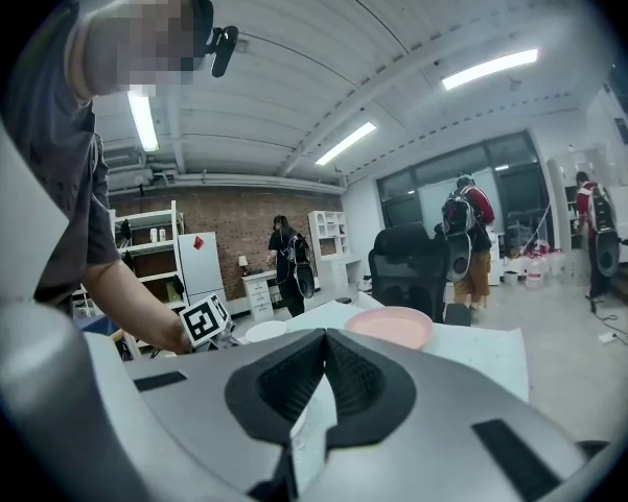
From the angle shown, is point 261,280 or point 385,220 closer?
point 261,280

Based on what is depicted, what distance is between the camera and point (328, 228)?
386.6 centimetres

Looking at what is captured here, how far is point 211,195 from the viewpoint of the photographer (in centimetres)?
268.8

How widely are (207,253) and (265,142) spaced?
6.594ft

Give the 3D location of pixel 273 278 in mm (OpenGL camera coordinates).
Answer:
(-721, -478, -2736)

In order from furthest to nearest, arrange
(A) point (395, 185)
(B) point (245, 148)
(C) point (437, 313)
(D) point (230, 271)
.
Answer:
(A) point (395, 185) → (D) point (230, 271) → (B) point (245, 148) → (C) point (437, 313)

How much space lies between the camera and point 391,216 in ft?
12.06

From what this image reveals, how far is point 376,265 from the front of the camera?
3.257 ft

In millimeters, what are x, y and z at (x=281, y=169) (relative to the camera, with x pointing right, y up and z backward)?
(-723, 1775, -3217)

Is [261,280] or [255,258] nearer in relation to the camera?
[261,280]

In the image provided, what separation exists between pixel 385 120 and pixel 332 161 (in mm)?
1462

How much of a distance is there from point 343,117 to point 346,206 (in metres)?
2.77

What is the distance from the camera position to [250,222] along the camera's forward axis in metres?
3.08

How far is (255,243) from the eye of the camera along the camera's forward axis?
10.196 feet

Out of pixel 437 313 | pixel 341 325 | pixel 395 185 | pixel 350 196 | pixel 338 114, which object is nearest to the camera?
pixel 341 325

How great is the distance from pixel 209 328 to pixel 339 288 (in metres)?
3.29

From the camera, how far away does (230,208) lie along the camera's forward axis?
2.88m

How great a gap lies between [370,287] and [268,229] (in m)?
2.37

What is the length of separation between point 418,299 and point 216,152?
11.064 ft

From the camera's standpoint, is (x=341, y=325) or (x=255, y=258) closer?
(x=341, y=325)

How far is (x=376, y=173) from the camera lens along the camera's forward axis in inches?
137.86

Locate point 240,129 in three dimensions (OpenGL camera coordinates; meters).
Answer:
(-1.108, 1.785, -1.915)

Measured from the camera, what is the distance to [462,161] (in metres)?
2.13
